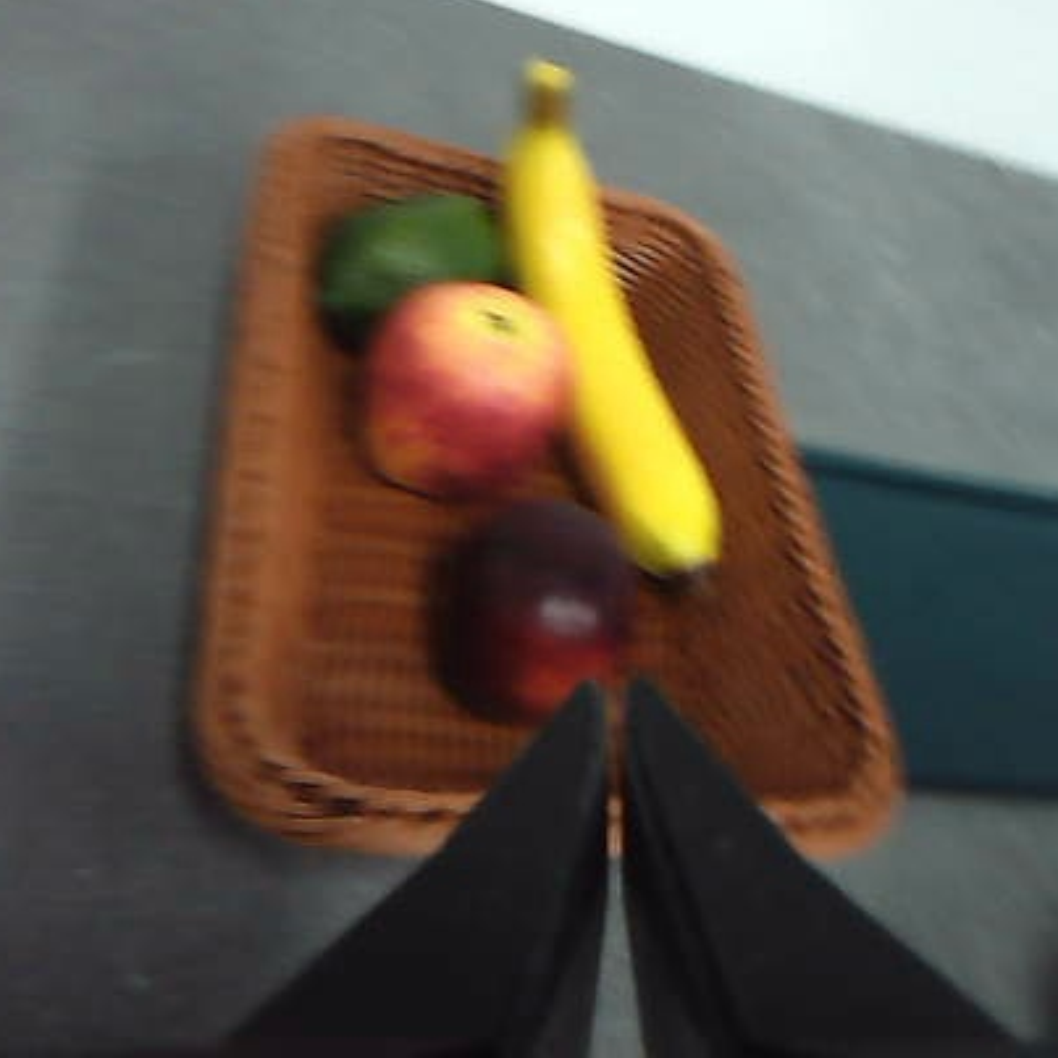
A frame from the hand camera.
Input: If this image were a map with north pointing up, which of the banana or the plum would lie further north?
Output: The banana
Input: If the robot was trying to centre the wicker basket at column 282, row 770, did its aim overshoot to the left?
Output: No
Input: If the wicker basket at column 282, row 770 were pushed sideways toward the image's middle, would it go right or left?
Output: Right
